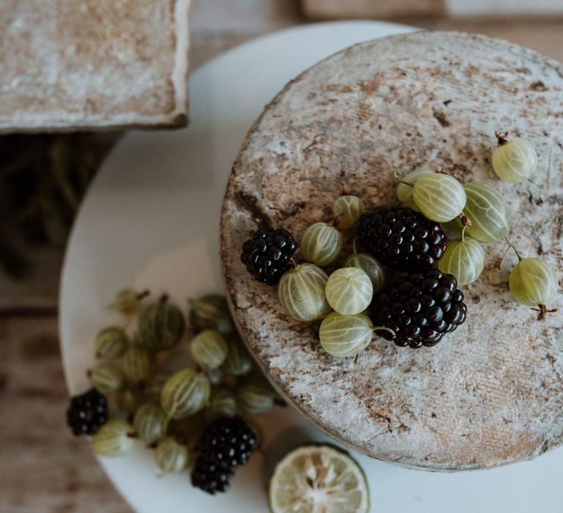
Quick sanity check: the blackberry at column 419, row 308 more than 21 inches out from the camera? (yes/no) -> No.
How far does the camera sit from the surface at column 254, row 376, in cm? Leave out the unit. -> 39.8
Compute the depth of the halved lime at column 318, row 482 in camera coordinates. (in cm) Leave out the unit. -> 37.3
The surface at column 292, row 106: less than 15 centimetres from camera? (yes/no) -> No.
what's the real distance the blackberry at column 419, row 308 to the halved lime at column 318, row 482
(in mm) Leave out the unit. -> 101
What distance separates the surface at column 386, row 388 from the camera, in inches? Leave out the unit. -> 13.7
